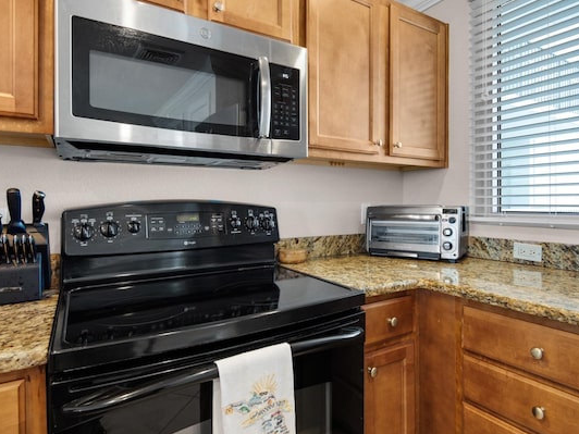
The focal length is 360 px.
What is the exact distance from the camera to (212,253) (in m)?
1.46

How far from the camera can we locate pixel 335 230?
6.54 ft

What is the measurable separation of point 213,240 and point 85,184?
0.53 meters

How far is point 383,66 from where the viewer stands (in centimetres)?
173

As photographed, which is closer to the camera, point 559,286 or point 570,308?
point 570,308

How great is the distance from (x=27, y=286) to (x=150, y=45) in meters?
0.82

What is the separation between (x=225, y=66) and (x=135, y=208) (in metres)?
0.61

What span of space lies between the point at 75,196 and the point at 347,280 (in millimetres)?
1080

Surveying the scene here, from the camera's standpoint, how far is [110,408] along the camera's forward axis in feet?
2.43

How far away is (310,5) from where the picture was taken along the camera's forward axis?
1500 mm

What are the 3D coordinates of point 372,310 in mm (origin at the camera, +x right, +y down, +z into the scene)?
(302, 337, 1271)

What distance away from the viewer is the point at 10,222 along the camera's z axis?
1.12 m

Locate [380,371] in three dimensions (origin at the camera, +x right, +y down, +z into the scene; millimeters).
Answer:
(338, 571, 1304)

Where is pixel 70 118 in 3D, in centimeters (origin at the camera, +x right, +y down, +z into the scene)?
(-62, -28, 104)

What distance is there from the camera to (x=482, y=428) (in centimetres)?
118

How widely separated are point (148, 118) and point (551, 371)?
4.69 feet

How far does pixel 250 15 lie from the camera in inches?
53.6

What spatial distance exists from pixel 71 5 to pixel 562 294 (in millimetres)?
1720

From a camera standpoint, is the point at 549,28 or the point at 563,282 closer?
the point at 563,282

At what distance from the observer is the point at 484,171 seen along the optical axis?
1858 millimetres

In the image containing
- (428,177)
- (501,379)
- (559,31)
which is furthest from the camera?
(428,177)

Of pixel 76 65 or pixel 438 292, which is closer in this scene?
pixel 76 65

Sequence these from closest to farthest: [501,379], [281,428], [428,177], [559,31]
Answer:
[281,428]
[501,379]
[559,31]
[428,177]
